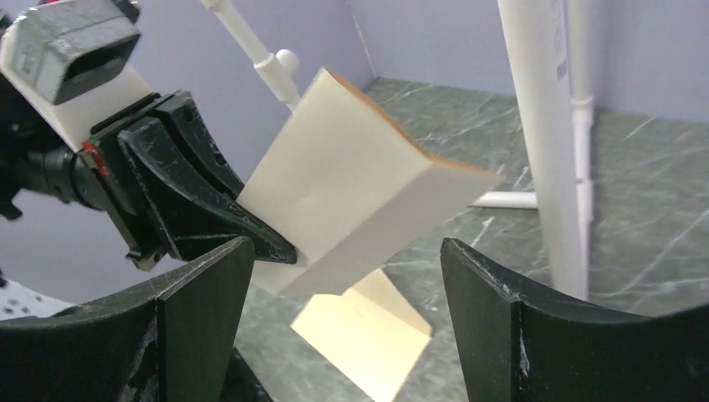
Please determine how far apart the point at <304, 231> and the point at <267, 46> are. Measure in centimetres. Leave out the unit. 68.9
Would you say the point at <460, 232> or the point at <200, 188> is farther from the camera? point at <460, 232>
How far from the camera would you say the point at <441, 238> is? Measure in centimetres. Leave out the unit. 60.1
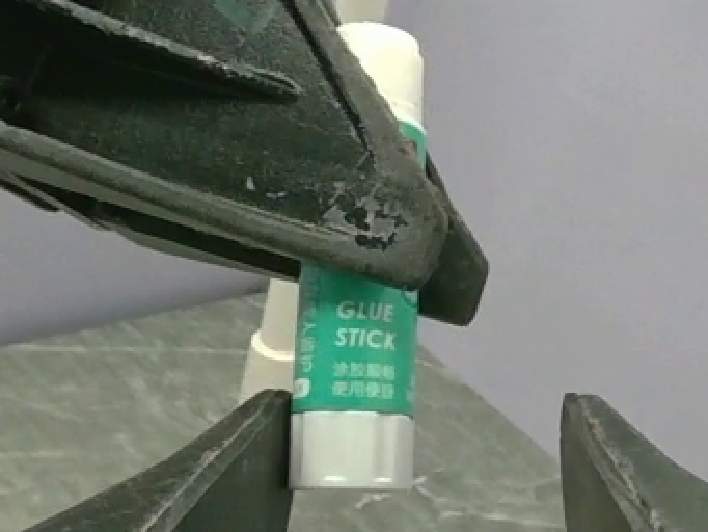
Please determine how far apart the point at <412, 210> and the point at <619, 321> are. Measure in centimetres. Leave out the unit. 69.8
Would you say the point at <329, 318> or the point at <275, 267> is farther from the camera? point at <275, 267>
How far from the camera would you say the point at <412, 210> is? Measure in centimetres. Leave out the unit. 13.4
